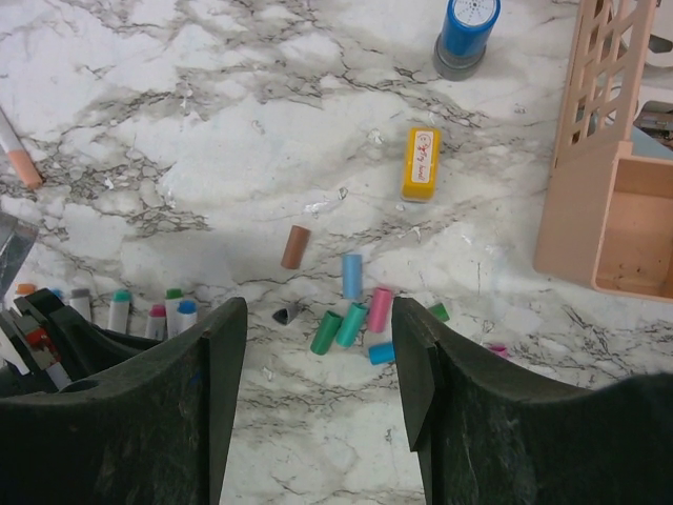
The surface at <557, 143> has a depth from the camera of 0.267 metres.
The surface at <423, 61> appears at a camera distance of 0.282 metres.
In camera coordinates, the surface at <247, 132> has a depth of 0.303 metres.
